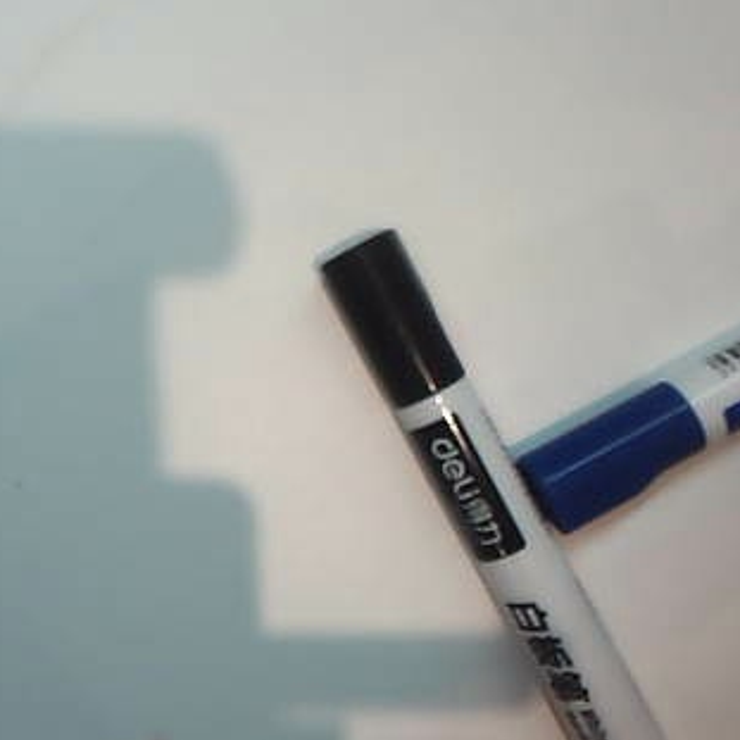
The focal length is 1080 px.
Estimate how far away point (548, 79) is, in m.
0.209
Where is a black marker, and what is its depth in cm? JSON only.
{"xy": [508, 596], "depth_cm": 19.8}
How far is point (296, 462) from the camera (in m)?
0.212
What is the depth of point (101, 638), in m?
0.214
